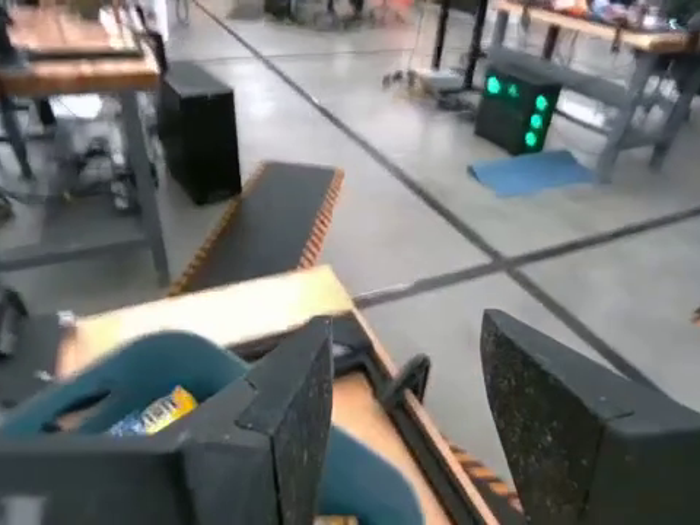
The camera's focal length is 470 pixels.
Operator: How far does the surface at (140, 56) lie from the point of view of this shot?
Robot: 150.2 centimeters.
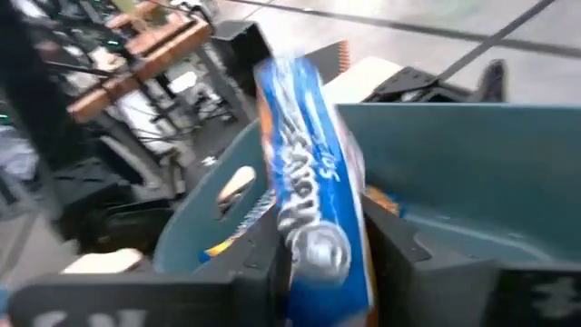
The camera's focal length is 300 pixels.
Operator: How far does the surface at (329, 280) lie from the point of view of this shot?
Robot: 6.9 centimeters.
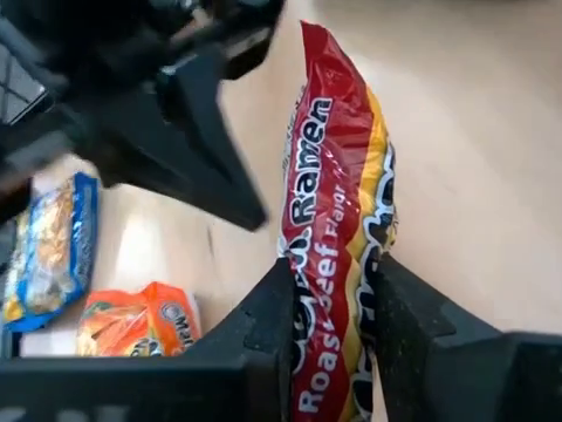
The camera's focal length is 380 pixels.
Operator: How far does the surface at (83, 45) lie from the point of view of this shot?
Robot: 14.9 centimeters.
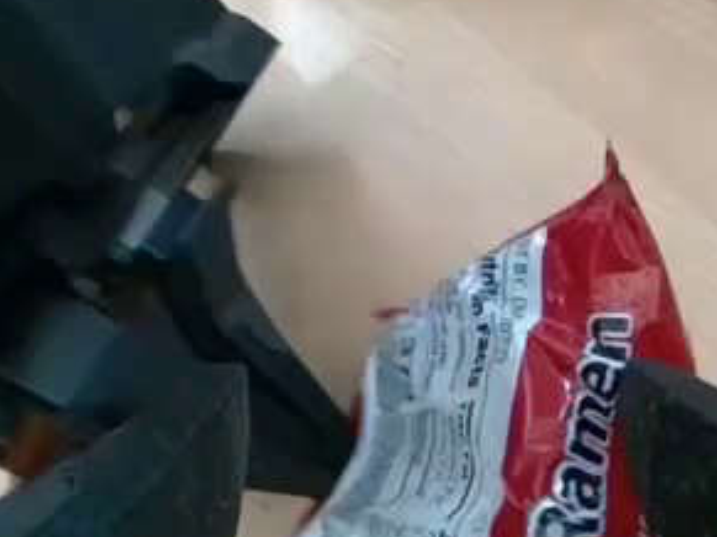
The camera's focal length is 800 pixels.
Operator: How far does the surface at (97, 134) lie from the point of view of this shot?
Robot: 13.6 centimeters.
